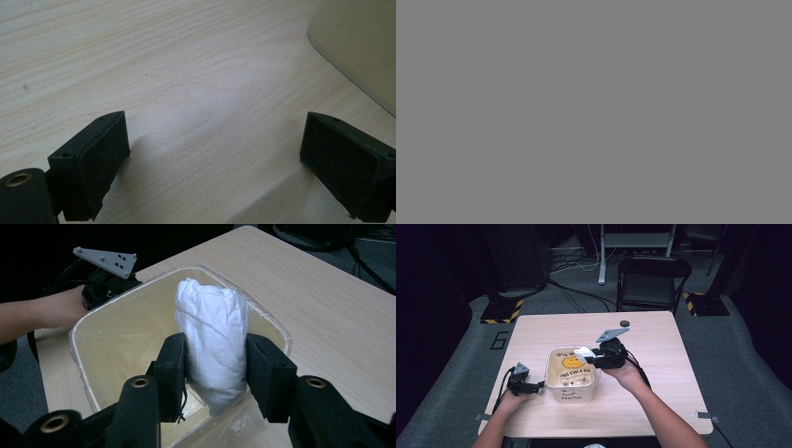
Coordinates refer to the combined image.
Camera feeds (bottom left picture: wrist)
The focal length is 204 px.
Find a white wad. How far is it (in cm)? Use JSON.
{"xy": [212, 336], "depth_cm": 9.4}
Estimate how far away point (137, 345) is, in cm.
26.9
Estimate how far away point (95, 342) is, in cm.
21.4
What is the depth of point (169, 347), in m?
0.087
